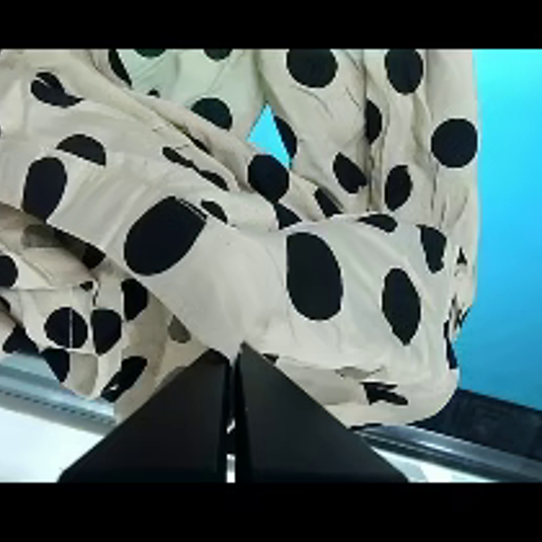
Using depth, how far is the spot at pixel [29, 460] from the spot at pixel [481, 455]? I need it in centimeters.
Estimated: 33.6 cm.
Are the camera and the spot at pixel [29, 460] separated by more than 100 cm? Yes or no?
no
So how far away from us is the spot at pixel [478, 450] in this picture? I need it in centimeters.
Looks like 42.2 cm.
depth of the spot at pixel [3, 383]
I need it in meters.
That's 0.434 m.
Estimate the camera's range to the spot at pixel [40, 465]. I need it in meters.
Around 0.445 m.
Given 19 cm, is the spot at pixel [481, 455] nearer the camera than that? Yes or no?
no
